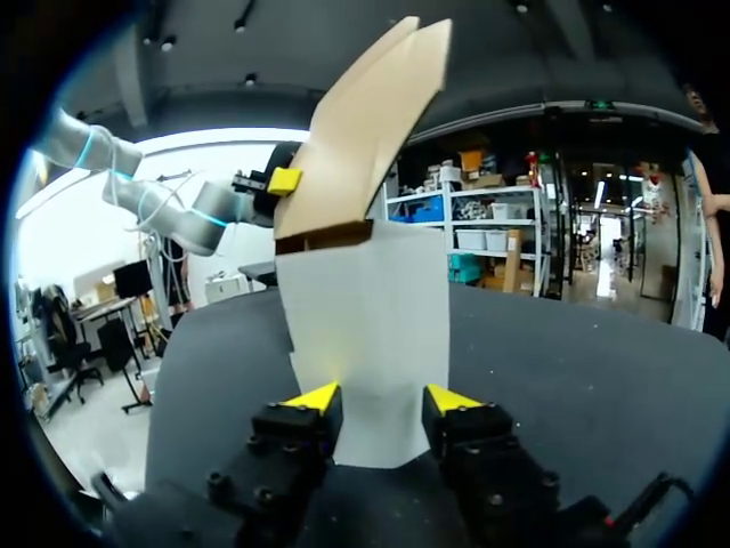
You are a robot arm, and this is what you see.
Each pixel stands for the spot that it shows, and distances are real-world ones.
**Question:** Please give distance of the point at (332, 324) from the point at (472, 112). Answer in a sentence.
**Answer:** The point at (472, 112) lies at a distance from the point at (332, 324) of about 352.7 cm.

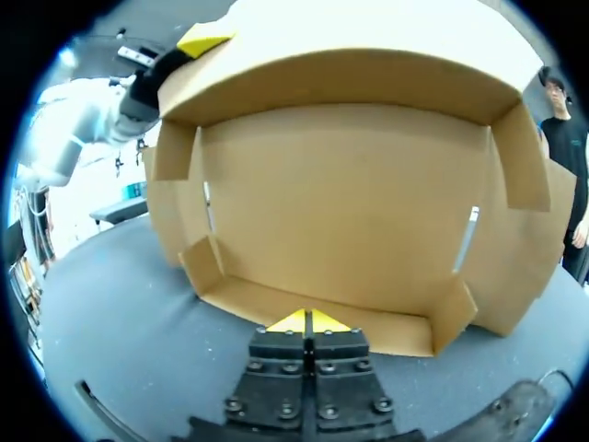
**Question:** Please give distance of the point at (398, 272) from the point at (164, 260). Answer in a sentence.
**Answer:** The point at (164, 260) lies at a distance from the point at (398, 272) of about 26.7 cm.

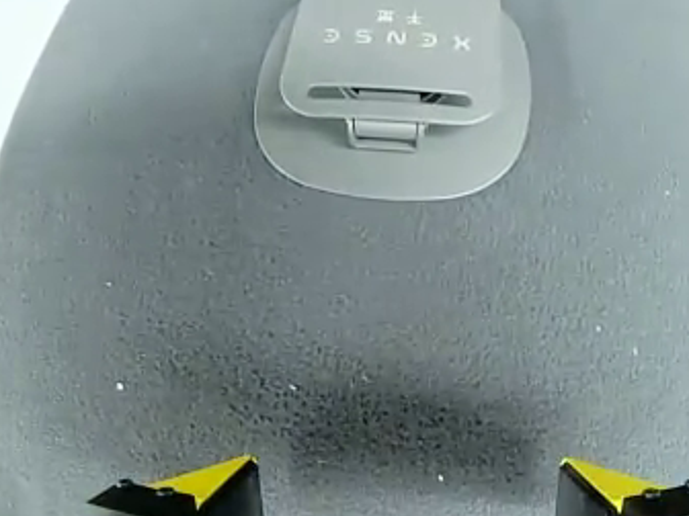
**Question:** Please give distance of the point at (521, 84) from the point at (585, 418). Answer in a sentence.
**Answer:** The point at (585, 418) lies at a distance from the point at (521, 84) of about 10.3 cm.

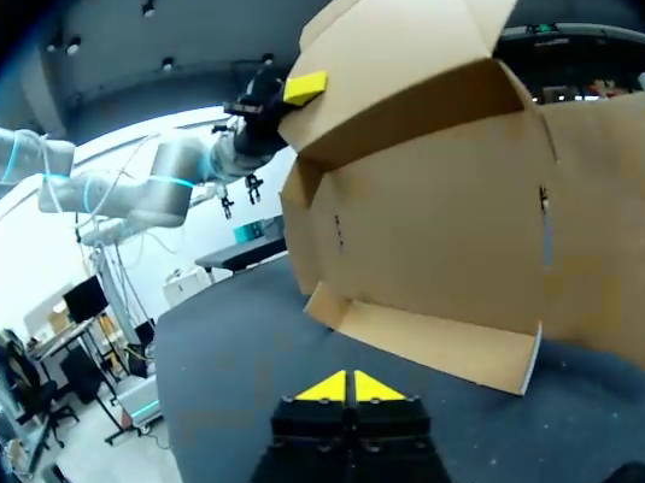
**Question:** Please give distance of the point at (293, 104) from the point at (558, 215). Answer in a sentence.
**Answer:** The point at (558, 215) lies at a distance from the point at (293, 104) of about 23.7 cm.

